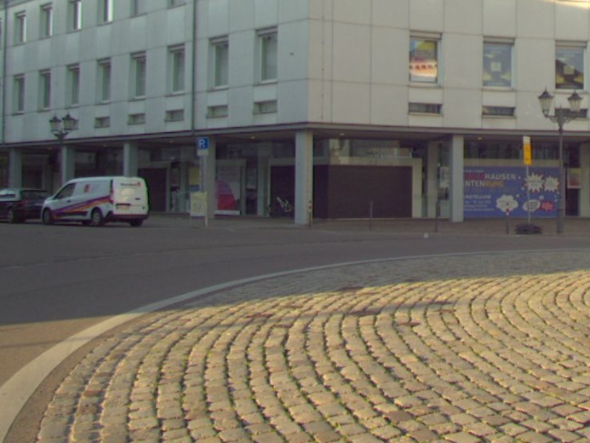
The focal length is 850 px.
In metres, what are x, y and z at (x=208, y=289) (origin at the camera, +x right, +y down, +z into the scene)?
(-1.08, 0.85, 11.66)

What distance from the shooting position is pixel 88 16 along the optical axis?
44.2m

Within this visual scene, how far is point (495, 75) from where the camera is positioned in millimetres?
33668

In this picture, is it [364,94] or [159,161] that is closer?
[364,94]

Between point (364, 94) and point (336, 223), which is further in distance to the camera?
point (336, 223)

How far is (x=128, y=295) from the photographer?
1159 cm

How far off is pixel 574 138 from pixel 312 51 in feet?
38.1

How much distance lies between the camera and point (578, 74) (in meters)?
33.7

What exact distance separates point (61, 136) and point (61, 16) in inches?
240

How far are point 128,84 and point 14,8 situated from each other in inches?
530

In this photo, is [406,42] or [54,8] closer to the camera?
[406,42]

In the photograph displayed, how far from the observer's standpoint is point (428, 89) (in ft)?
108

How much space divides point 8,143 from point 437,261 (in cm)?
4098

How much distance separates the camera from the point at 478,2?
108 ft

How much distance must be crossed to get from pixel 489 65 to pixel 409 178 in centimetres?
592

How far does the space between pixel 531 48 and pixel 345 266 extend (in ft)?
72.4

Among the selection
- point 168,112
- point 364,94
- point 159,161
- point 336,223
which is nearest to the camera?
point 364,94

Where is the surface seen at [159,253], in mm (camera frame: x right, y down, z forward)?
(-2827, 639, 19446)

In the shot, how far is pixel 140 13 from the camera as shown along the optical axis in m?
40.7

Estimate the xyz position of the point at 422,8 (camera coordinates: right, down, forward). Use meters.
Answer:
(5.01, -8.13, 32.61)

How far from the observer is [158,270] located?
48.4 feet

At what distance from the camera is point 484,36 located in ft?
109

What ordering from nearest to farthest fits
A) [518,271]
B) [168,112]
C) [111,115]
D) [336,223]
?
[518,271], [336,223], [168,112], [111,115]
